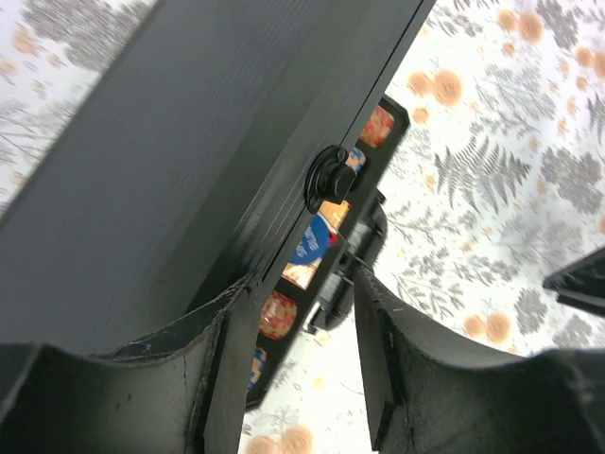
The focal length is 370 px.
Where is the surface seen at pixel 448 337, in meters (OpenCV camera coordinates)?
(0.030, 0.024, 0.080)

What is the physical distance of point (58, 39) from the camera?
33.0cm

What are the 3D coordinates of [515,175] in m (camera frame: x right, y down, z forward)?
(0.279, -0.071, 0.494)

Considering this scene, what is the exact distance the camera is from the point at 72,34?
333 millimetres

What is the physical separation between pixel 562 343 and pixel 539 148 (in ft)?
0.905

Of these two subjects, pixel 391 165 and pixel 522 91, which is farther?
pixel 522 91

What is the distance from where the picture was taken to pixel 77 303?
0.504 ft

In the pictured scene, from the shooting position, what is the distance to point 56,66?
32.9 cm

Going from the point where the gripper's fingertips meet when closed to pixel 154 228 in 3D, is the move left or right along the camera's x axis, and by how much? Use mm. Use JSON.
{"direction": "left", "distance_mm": 64}

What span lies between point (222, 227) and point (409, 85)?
37.4 centimetres

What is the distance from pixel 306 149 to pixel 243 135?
0.091ft

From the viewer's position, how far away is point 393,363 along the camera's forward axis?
7.6 cm

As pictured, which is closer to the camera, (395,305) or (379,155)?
(395,305)

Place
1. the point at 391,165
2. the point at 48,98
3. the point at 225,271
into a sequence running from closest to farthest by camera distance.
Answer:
the point at 225,271 < the point at 48,98 < the point at 391,165

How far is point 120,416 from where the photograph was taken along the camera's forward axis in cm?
4.8

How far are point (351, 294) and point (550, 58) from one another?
0.447 m

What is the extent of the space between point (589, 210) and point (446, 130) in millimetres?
269

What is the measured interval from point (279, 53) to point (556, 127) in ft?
1.692

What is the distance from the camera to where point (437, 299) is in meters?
0.453

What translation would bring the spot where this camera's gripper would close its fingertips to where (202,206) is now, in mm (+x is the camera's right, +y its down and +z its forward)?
(-42, -29, 6)

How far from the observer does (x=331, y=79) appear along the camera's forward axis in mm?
158

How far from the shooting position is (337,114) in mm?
171

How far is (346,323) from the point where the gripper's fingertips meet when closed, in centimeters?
28.3

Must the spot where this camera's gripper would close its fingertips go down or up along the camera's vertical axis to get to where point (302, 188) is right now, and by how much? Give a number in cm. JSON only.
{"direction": "up", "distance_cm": 3.8}

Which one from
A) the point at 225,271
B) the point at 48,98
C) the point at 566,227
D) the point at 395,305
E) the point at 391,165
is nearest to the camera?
the point at 395,305

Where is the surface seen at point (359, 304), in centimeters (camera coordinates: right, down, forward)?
(1.7, 2.5, 12.2)

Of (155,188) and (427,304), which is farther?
(427,304)
